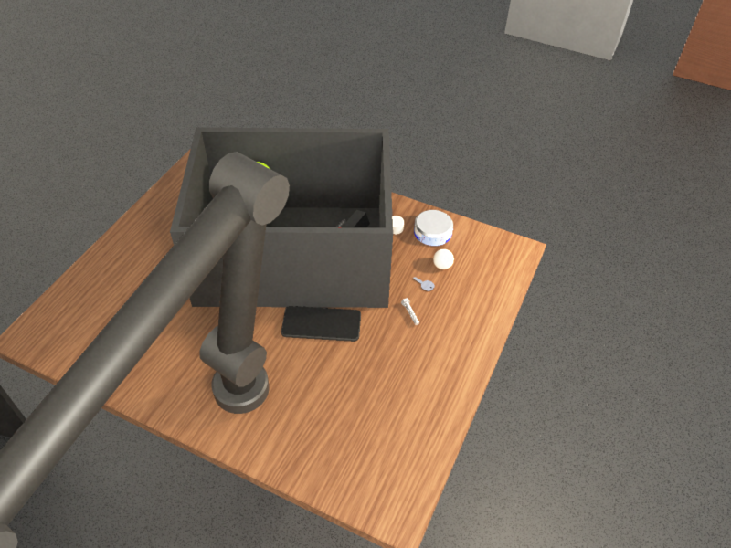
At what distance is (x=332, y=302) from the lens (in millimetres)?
1377

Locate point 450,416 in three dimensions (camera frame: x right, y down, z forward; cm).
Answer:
(15.3, 25.8, 123.3)

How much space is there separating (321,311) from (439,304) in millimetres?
244

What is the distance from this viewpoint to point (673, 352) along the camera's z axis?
7.566 feet

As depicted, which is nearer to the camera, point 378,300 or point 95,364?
point 95,364

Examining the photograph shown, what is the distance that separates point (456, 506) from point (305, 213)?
3.218 ft

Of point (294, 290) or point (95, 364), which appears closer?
point (95, 364)

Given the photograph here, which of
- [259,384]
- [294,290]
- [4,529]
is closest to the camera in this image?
[4,529]

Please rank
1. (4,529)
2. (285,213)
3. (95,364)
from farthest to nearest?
(285,213), (95,364), (4,529)

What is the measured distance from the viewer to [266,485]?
1150 millimetres

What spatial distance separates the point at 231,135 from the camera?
1.411m

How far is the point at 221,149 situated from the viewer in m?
1.438

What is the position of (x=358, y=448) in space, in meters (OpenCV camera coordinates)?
(-0.012, 0.306, 1.189)

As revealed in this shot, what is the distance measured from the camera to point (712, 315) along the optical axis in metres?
2.409

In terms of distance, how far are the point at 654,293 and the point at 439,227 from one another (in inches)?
52.52

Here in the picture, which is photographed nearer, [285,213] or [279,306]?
[279,306]

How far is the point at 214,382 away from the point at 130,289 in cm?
32.6

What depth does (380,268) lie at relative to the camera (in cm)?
129.8

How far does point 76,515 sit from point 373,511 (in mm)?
1187

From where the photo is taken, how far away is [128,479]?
1.987 m

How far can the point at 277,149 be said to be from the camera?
4.721 feet

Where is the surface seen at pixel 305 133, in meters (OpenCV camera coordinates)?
(-0.124, -0.290, 1.408)

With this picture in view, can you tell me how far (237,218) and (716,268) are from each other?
7.241 feet
